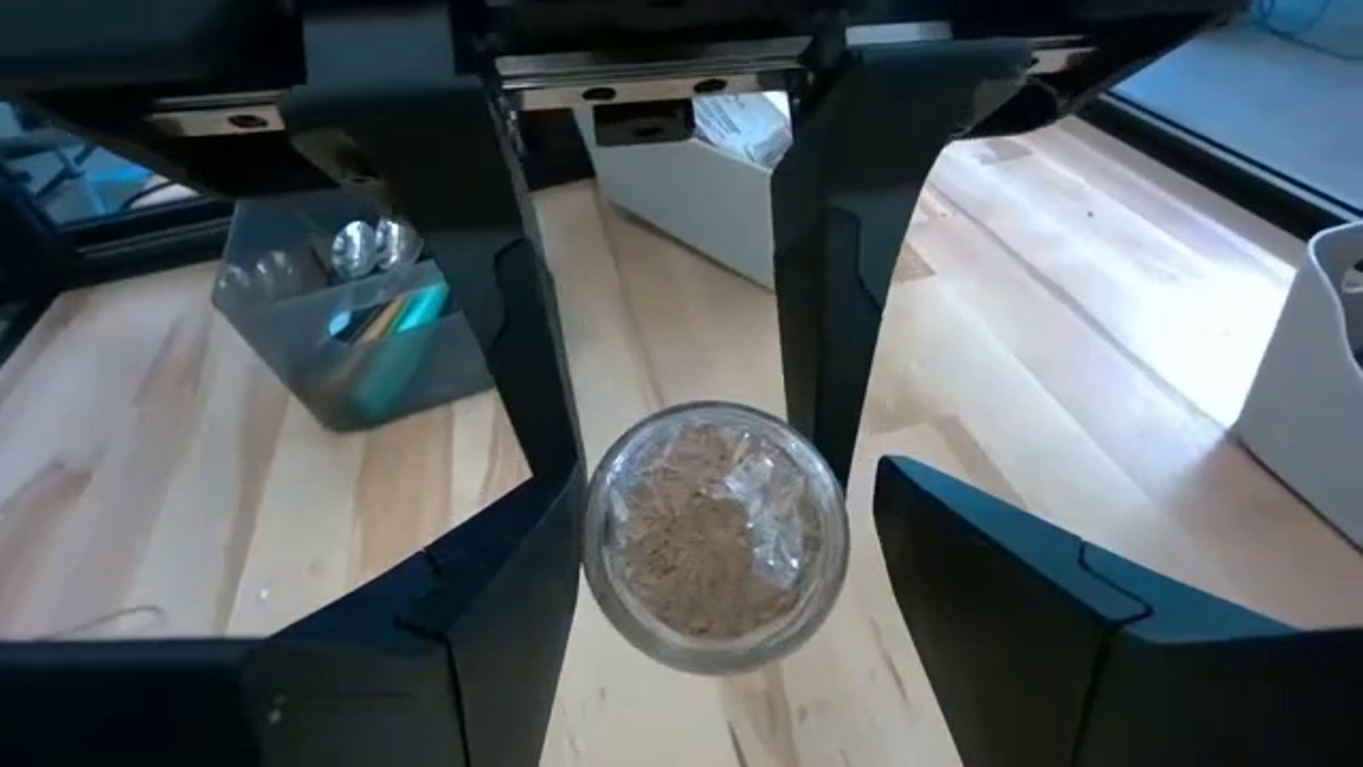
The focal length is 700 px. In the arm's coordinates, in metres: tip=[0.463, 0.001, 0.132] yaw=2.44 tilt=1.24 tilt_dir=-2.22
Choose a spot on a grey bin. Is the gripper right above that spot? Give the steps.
Grey bin: pixel (375, 380)
Spot straight below the gripper: (744, 496)
Error right in the picture ≈ -0.166 m
Error up in the picture ≈ 0.171 m
Picture right, in the arm's axes = (cos(yaw), sin(yaw)) = (cos(2.44), sin(2.44)) = (-0.764, 0.645)
Picture up, in the arm's axes = (-sin(yaw), cos(yaw)) = (-0.645, -0.764)
Move = error right × picture right + error up × picture up = -0.166 × (-0.764, 0.645) + 0.171 × (-0.645, -0.764) = (0.017, -0.238) m
Goal = tip + move = (0.463, 0.001) + (0.017, -0.238) = (0.480, -0.237) m
Length of the move = √(0.017² + (-0.238)²) = 0.239 m
Lined up (within 0.02 m)? 0.239 ≥ 0.02, so no
